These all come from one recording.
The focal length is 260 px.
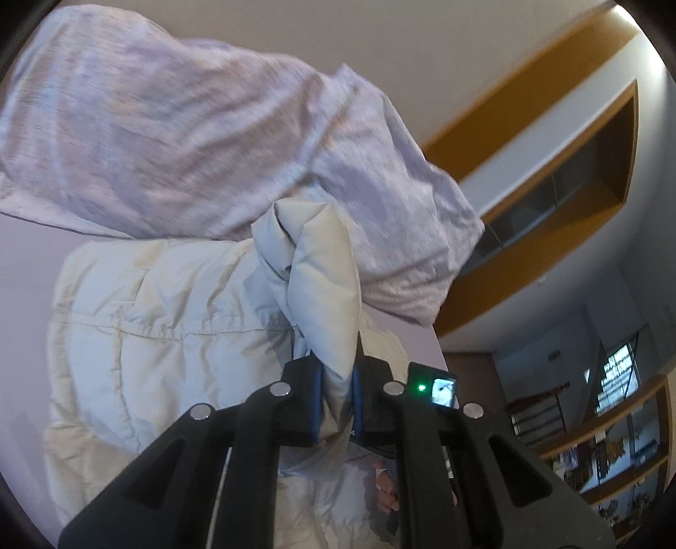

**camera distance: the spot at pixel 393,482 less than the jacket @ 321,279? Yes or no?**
No

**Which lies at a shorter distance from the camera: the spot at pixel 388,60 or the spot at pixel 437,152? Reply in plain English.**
Between the spot at pixel 388,60 and the spot at pixel 437,152, the lens is nearest to the spot at pixel 388,60.

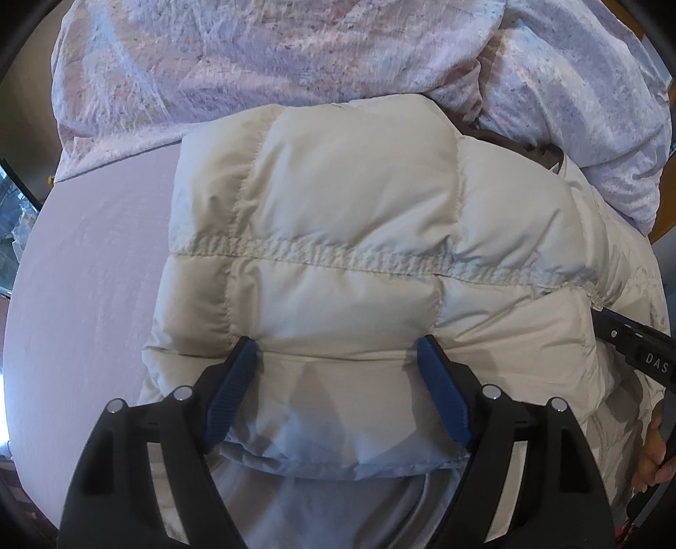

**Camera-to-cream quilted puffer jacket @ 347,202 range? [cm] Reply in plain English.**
Judging by eye, the cream quilted puffer jacket @ 347,202 is 11.2 centimeters from the camera.

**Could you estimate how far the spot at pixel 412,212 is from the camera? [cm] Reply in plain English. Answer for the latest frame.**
Relative to the camera, the spot at pixel 412,212 sits at a depth of 11.3 centimeters.

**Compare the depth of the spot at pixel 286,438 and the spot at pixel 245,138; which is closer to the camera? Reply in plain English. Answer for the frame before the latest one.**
When the spot at pixel 286,438 and the spot at pixel 245,138 are compared by distance to the camera, the closer is the spot at pixel 286,438.

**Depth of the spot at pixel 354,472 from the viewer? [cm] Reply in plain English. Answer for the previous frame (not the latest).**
From where the picture was taken, the spot at pixel 354,472 is about 24.7 centimeters away.

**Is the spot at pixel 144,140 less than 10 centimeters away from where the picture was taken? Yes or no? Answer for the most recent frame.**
No

